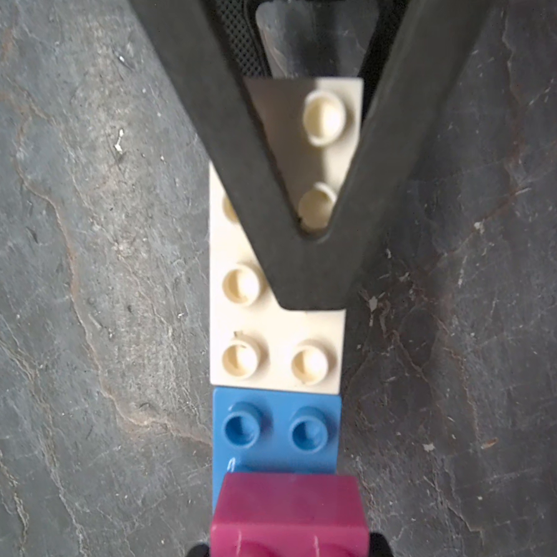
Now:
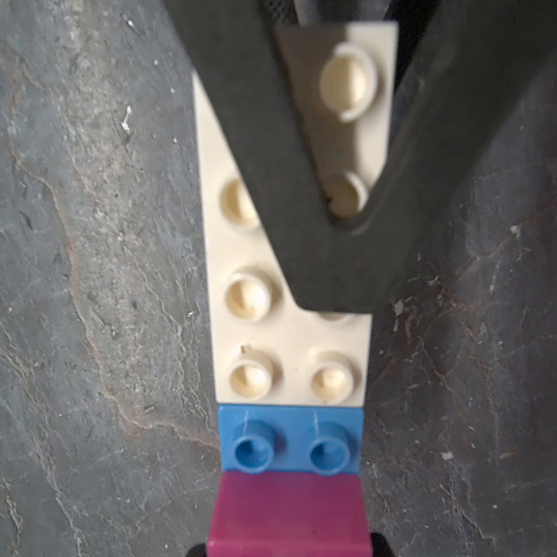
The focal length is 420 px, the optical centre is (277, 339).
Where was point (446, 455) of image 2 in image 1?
[428, 447]
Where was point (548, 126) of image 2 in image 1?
[502, 129]
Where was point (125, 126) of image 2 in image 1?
[118, 147]
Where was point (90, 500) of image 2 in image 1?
[91, 497]
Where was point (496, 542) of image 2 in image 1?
[483, 535]
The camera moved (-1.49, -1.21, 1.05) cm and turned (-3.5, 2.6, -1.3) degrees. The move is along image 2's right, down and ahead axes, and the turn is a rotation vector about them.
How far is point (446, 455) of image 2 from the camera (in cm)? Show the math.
Match in image 1: (428, 447)
Lens distortion: small, but non-square pixels can throw off triangulation
Depth by eye ≈ 17.6 cm
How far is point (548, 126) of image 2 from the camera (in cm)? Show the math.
Match in image 1: (502, 129)
Lens distortion: small, but non-square pixels can throw off triangulation
Depth by eye ≈ 14.4 cm
